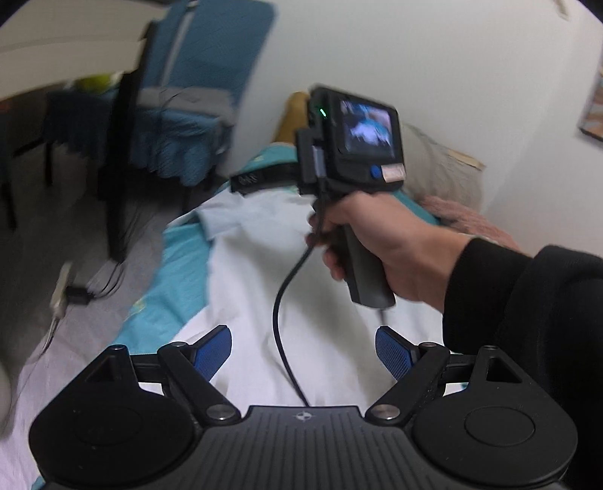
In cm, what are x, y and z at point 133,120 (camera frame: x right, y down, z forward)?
(-40.0, -33.6, 50.7)

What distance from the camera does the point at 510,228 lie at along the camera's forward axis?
3.434 feet

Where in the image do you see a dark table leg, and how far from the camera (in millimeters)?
[121,170], 572 millimeters

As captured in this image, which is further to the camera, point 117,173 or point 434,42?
point 434,42

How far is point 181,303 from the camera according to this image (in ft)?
0.93

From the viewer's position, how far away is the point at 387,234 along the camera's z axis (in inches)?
7.85

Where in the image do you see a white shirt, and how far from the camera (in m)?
(249,287), 0.319 m

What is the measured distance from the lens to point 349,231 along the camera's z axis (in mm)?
229

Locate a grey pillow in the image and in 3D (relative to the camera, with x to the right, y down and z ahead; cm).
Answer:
[445,170], at (55.0, -36.9, 96.6)

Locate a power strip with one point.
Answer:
[60, 298]

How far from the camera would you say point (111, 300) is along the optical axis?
2.146 feet

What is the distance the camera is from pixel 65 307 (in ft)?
1.78

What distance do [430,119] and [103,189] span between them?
4.548 ft

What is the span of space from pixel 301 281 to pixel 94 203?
3.325 ft

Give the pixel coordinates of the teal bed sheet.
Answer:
[181,271]

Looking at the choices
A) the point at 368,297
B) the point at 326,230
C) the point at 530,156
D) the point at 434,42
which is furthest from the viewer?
the point at 530,156

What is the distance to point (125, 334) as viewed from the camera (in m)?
0.24

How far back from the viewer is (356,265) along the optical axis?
227 millimetres

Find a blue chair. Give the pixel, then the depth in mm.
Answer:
(189, 124), 723 mm

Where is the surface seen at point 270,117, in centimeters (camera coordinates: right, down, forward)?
(-14.9, -62.6, 108.0)

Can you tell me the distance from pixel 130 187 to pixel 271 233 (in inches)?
34.40

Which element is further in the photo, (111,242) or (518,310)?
(111,242)

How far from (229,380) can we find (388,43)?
1241mm
